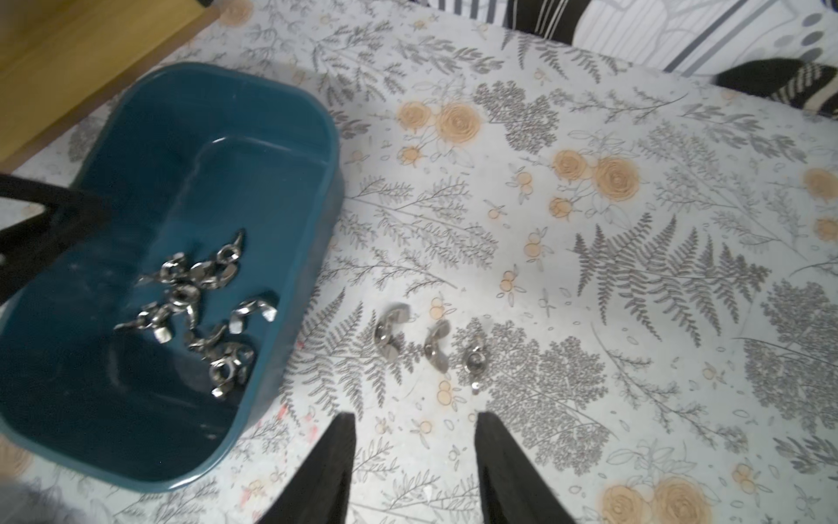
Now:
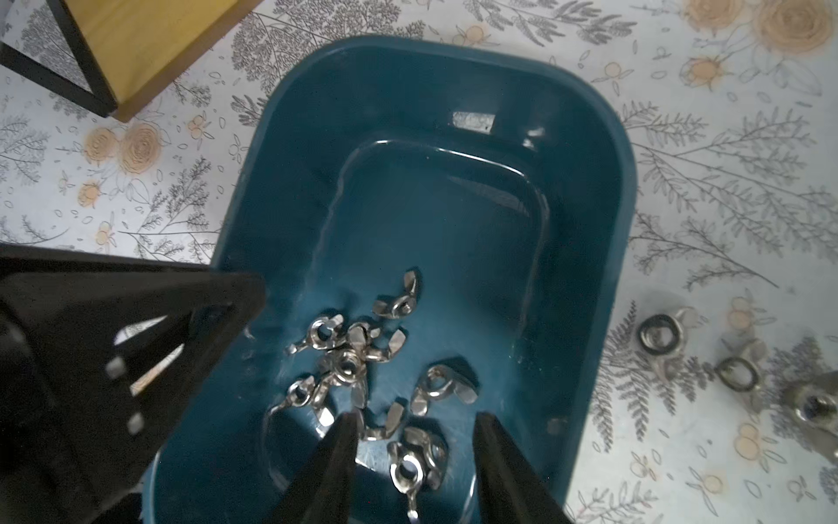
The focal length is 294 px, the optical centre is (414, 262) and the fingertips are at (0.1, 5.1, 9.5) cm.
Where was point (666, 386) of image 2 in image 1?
[395, 365]
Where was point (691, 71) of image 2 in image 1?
[403, 155]
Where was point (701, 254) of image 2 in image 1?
[413, 273]
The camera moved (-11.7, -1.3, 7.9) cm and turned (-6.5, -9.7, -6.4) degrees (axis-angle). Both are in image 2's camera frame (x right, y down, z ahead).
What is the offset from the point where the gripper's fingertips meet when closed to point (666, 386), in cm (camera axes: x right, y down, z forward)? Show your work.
Match in image 1: (395, 365)
Lens distortion: small
Without the rotation = (395, 365) rotated by (6.5, 9.7, 6.4) degrees = (435, 329)
Disparity in x = 435 - 666 = -231 px
Pixels from centre = 435 - 414 = 21 px
Depth = (focal length × move right - pixels from centre × move ahead) / disparity = (294 × (-11.7) - 21 × 7.9) / (-231) = (-3439.8 - 165.9) / (-231) = -3605.7 / (-231) = 15.6 cm
Right of the camera ≈ 13.4 cm
Down from the camera ≈ 6.1 cm
From the fingertips = (right, down, depth) - fingertips = (13.4, 6.1, 15.6) - (0.1, 5.1, 9.5) = (13.3, 1.0, 6.1) cm
Between the fingers? no
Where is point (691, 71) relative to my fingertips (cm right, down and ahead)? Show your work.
Match in image 1: (403, 155)
Lens distortion: small
Without the rotation = (403, 155) rotated by (6.5, 9.7, 6.4) degrees = (468, 116)
Disparity in x = 468 - 691 = -223 px
Pixels from centre = 468 - 414 = 54 px
Depth = (focal length × move right - pixels from centre × move ahead) / disparity = (294 × (-11.7) - 54 × 7.9) / (-223) = (-3439.8 - 426.6) / (-223) = -3866.4 / (-223) = 17.3 cm
Right of the camera ≈ 16.3 cm
Down from the camera ≈ -10.4 cm
From the fingertips = (right, down, depth) - fingertips = (16.3, -10.4, 17.3) - (0.1, 5.1, 9.5) = (16.2, -15.5, 7.8) cm
Between the fingers? no
